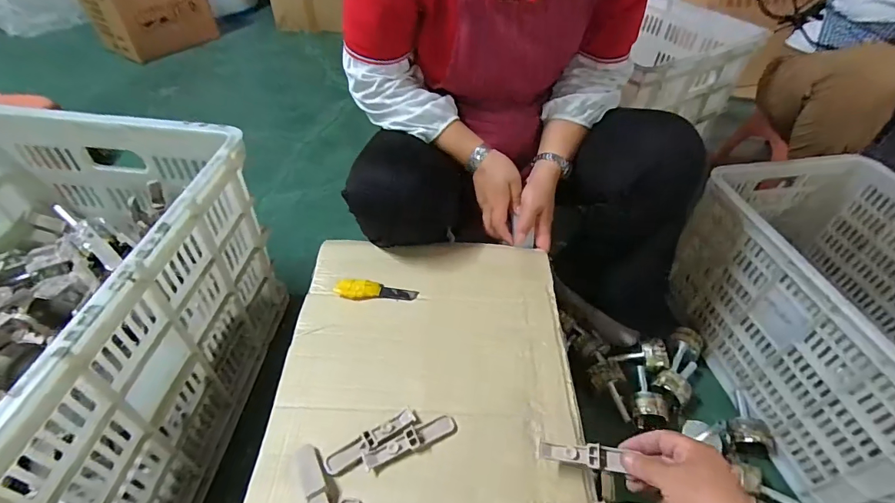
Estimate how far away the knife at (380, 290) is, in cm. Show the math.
Edges: (333, 291), (418, 292)
True size parallel to the image plane ≈ 11.7 cm
Size in pixels = √((418 - 333)² + (292 - 291)²) = 85 px
Focal length ≈ 430 px
Depth = focal length × true size / size in pixels = 430 × 11.7 / 85 = 59.2 cm
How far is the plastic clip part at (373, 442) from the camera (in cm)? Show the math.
Edges: (325, 471), (414, 410)
True size parallel to the image plane ≈ 11.3 cm
Size in pixels = √((414 - 325)² + (471 - 410)²) = 108 px
Depth = focal length × true size / size in pixels = 430 × 11.3 / 108 = 45.0 cm
